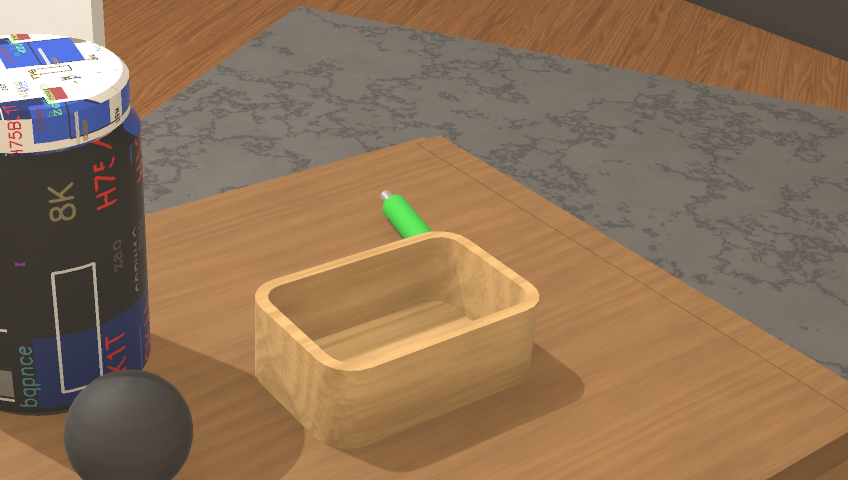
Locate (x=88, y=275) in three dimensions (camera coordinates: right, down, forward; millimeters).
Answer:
(-108, 11, 415)

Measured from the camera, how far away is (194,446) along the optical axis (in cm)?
43.2

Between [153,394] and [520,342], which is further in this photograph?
[520,342]

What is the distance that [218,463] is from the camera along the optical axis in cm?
42.5

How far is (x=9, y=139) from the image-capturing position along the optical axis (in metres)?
0.384

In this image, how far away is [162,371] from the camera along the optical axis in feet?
1.531

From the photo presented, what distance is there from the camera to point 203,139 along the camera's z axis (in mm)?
1295

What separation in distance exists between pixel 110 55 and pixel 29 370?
0.352 feet

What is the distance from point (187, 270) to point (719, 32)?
10.152 ft

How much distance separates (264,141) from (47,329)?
0.895 metres

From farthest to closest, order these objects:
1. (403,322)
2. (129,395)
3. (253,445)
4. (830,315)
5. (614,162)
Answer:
(614,162) → (830,315) → (403,322) → (253,445) → (129,395)

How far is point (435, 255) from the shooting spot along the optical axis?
50.4 centimetres

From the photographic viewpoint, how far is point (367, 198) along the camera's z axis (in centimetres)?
59.2

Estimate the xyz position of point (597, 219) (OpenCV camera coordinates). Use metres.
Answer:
(0.163, -0.019, 1.206)

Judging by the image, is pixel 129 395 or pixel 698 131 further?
pixel 698 131

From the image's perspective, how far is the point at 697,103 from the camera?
4.795 ft

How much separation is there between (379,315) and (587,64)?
3.574ft
